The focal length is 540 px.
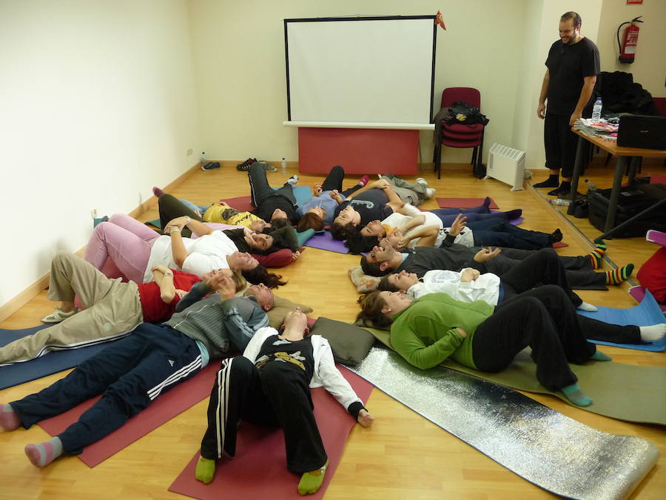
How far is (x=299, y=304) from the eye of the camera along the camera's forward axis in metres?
3.46

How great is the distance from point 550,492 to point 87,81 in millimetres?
4174

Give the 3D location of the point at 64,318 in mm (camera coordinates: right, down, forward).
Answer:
(-1600, 409, 3195)

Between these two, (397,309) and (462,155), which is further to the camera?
(462,155)

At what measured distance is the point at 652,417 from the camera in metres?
2.32

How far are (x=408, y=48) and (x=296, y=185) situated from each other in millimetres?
1942

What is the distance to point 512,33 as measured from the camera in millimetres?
6027

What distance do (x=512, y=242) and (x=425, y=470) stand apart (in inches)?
87.2

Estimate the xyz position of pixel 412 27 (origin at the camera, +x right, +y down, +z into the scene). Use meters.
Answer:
(0.87, -2.42, 5.85)

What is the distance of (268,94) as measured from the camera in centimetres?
651

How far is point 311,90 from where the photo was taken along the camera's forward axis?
619 cm

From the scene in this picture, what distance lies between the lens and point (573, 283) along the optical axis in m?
3.56

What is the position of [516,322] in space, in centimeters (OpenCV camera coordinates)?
(82, 32, 238)

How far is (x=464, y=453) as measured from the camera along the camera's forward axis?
2.21m

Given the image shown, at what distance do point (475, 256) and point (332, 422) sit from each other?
56.9 inches

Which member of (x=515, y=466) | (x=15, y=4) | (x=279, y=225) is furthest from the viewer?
(x=279, y=225)

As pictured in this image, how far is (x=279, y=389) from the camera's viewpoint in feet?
6.57

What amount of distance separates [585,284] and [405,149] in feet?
10.2

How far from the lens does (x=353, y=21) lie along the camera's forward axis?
591 centimetres

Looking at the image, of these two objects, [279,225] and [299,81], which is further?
[299,81]

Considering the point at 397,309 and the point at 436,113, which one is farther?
the point at 436,113

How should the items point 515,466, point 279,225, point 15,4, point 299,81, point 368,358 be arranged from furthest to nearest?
point 299,81, point 279,225, point 15,4, point 368,358, point 515,466

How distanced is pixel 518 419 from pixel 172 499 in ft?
4.82
